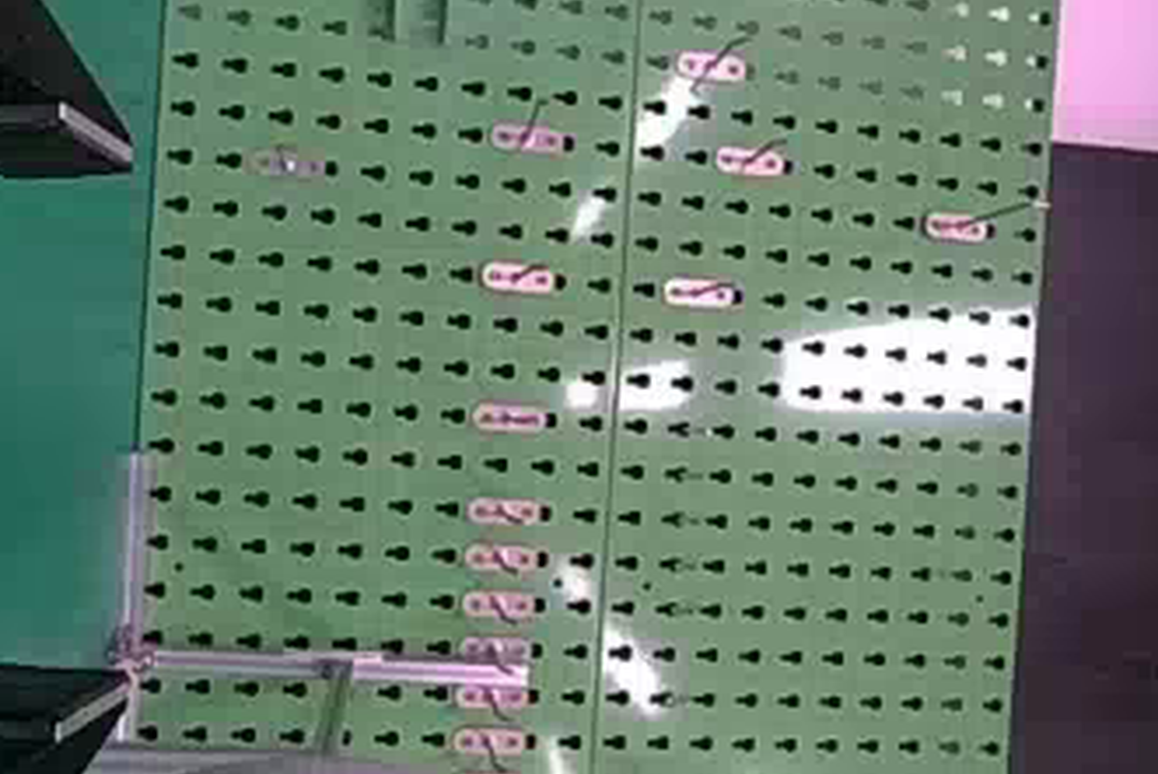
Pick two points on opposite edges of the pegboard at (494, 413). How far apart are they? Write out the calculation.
True size ≈ 99.1 cm
Edge pixels: (145, 413), (1026, 413)
Apparent size = 1026 - 145 = 881 px
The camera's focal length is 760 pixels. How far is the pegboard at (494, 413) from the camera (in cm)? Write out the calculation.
Distance from the camera = focal length × true size / apparent size = 760 × 99.1 / 881 = 85.5 cm
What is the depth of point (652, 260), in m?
0.825
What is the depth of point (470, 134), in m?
0.822
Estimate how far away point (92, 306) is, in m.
0.648
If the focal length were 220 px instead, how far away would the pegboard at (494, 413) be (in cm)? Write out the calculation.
Distance from the camera = focal length × true size / apparent size = 220 × 99.1 / 881 = 24.7 cm
